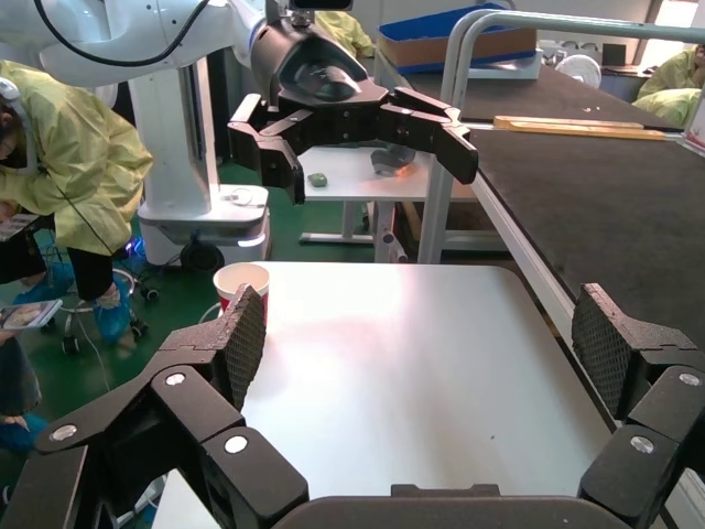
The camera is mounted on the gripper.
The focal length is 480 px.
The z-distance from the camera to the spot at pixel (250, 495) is 7.1 centimeters.
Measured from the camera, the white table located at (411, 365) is 72.1 centimeters away.
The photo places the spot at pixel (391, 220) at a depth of 142.9 centimeters.
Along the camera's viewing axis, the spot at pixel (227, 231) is 205.9 centimeters out.
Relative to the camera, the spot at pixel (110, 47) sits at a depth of 47.7 centimeters.
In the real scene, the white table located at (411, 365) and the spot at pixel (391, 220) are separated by 76.3 centimeters, point to point.
